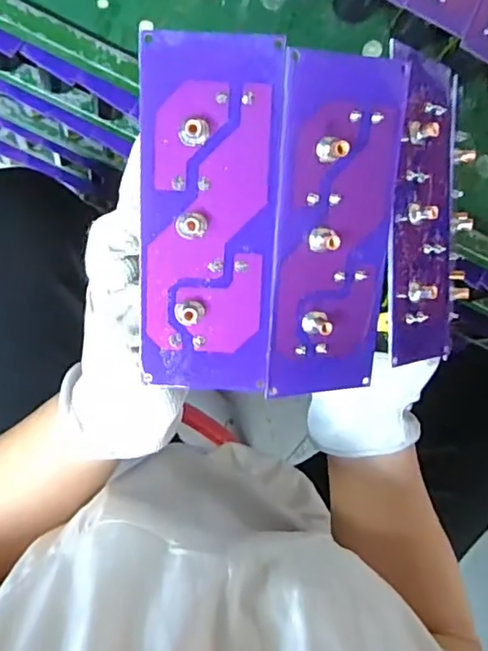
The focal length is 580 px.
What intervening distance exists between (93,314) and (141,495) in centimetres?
13.1

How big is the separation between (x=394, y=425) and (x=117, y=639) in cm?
21.4

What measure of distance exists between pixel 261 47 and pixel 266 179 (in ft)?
0.156

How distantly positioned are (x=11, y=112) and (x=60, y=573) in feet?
1.898

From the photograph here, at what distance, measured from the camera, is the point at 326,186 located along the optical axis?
23.4 cm

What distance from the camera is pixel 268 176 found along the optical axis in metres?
0.226

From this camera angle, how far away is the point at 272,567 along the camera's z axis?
28.3 cm

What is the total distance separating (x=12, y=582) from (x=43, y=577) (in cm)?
1.5

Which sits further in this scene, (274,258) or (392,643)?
(392,643)

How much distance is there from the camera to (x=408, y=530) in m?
0.398

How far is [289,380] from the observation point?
0.250 meters

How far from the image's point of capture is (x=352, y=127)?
0.231 m

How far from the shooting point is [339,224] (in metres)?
0.239

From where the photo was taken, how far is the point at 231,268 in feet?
0.765

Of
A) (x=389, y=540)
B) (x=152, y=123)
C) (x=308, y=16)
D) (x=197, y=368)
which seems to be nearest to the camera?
(x=152, y=123)

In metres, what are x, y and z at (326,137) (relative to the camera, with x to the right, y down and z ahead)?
(0.032, -0.073, 0.228)

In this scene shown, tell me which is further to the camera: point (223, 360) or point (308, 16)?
point (308, 16)

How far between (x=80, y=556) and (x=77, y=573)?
0.011 m

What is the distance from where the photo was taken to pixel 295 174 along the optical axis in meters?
0.226

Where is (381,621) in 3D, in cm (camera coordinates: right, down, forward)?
(6.6, 14.2, 27.5)

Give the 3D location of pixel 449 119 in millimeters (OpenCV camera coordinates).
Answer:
(96, -97, 276)

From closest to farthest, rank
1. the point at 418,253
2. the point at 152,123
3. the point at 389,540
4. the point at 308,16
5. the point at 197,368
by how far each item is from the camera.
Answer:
the point at 152,123
the point at 197,368
the point at 418,253
the point at 389,540
the point at 308,16

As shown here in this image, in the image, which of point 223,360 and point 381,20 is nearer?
point 223,360
